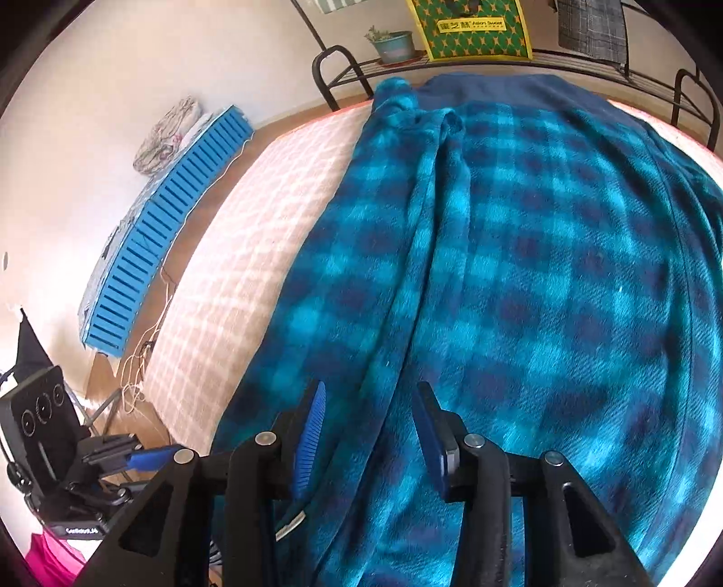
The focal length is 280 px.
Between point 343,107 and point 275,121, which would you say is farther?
point 275,121

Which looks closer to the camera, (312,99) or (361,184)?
(361,184)

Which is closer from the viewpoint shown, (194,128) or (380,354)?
(380,354)

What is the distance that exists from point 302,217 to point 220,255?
0.575ft

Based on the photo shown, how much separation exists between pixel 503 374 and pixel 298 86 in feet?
5.91

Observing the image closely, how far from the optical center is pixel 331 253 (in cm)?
23.2

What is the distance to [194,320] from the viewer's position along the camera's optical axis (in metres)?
0.37

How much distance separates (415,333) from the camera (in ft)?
0.59

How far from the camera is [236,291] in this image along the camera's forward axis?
34.1cm

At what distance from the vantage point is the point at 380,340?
0.616 feet

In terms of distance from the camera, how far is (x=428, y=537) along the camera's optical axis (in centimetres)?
12.2

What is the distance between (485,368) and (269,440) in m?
0.13

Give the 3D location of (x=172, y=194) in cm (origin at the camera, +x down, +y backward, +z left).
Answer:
(-71.7, -126.8, 116.5)

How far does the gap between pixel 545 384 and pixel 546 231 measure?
4.48 inches

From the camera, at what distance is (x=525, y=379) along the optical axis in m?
0.14

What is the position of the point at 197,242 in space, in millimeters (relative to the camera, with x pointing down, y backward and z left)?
(-356, -1175, 842)

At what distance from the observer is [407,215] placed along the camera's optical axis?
0.21 m

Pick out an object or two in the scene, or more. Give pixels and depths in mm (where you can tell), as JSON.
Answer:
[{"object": "potted plant", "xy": [392, 43]}, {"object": "blue slatted panel", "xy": [171, 225], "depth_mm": 1318}, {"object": "green-and-yellow bag", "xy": [470, 27]}, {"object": "black metal rack", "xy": [564, 59]}, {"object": "long fold ridge", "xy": [429, 235], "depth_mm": 199}]
